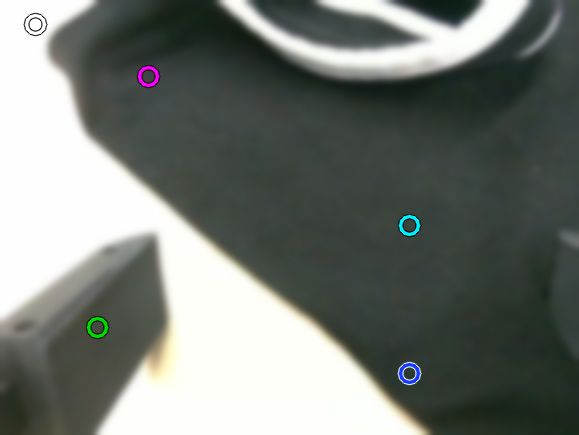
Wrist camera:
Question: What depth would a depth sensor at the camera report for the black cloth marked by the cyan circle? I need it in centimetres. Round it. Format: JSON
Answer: {"value_cm": 9}

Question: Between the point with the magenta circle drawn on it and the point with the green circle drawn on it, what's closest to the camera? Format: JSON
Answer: {"value": "point with the green circle drawn on it"}

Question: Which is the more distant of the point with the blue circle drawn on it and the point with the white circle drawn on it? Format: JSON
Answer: {"value": "point with the white circle drawn on it"}

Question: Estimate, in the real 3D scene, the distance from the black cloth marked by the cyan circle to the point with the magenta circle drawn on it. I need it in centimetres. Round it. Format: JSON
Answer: {"value_cm": 10}

